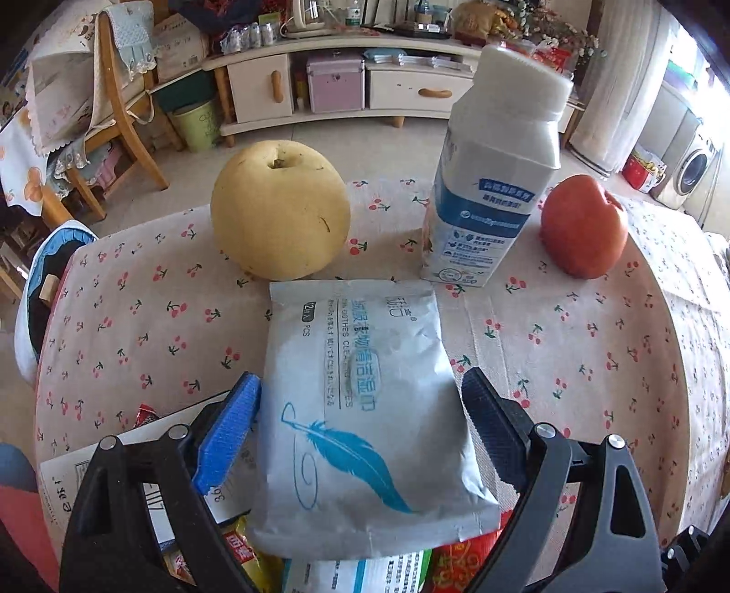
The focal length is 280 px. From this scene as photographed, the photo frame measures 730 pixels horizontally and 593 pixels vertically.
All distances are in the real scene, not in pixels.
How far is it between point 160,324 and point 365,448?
159mm

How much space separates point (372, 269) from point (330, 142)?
106.8cm

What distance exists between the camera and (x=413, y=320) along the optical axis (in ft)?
0.422

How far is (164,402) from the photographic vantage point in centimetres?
13.1

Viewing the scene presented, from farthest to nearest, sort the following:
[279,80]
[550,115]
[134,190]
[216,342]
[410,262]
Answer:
[134,190] → [279,80] → [410,262] → [216,342] → [550,115]

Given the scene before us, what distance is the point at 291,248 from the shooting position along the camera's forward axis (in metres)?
0.136

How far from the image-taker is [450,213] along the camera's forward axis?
124 millimetres

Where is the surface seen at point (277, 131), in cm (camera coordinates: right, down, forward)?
(-38.7, -77.2, 109.1)

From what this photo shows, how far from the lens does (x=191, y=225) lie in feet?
0.651

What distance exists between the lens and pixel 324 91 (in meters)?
0.854

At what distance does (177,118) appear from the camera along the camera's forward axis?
0.868 m

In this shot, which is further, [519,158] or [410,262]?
[410,262]

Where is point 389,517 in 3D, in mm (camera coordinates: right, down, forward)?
(9, 70, 69)

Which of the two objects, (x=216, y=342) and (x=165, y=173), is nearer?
(x=216, y=342)

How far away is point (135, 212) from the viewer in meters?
0.883

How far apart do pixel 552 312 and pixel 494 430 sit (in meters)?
0.125

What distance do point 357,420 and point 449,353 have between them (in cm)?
7.6
